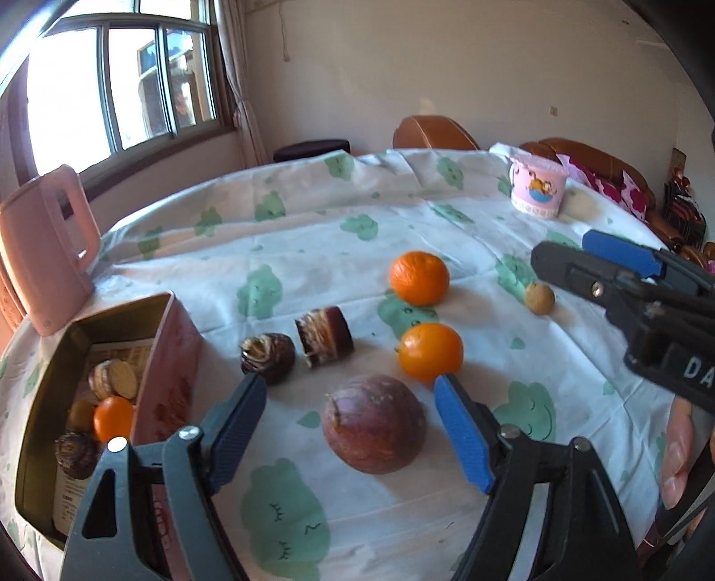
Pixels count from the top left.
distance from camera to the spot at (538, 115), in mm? I'd say 1623 mm.
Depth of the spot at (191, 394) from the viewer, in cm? Around 15.8 cm.
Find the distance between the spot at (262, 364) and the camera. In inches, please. 6.1 in or so.
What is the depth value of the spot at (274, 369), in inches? I'd estimate 6.2 in.
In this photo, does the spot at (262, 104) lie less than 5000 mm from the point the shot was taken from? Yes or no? yes
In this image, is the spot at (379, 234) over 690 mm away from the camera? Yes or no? no
